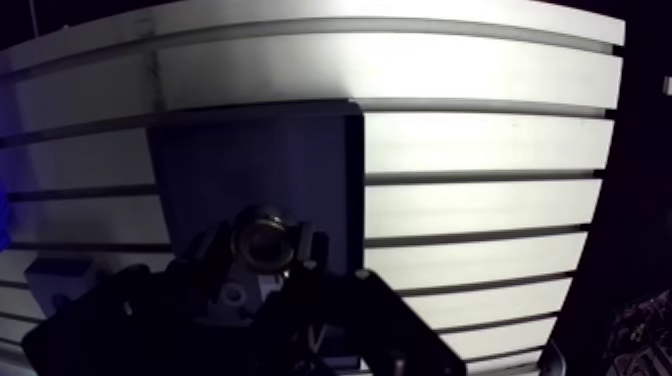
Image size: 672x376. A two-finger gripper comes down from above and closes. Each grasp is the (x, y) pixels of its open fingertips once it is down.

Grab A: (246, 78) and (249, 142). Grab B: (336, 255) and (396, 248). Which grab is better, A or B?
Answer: A

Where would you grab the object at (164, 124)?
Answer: [[259, 133], [260, 87]]

